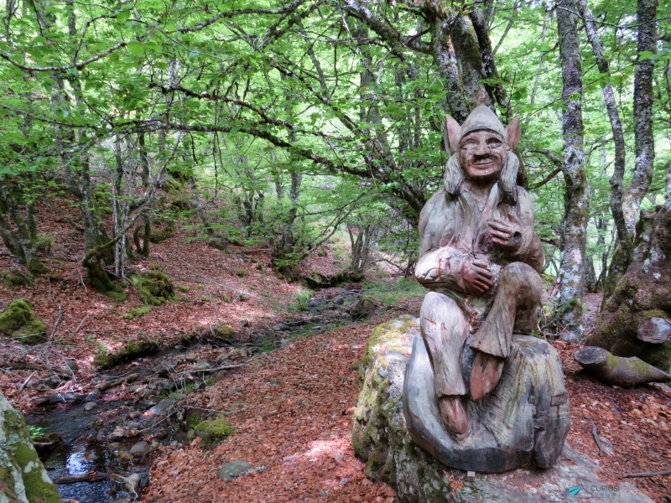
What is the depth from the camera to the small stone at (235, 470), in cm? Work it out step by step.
Opposite edges: (218, 476), (251, 464)
Actual span across the line of sight: about 38.6 cm
Apparent span = sqrt((251 - 218)^2 + (476 - 464)^2) = 35 px
Focal length: about 360 px
Distance from the camera = focal length * actual span / apparent span = 360 * 38.6 / 35 = 397.0 cm
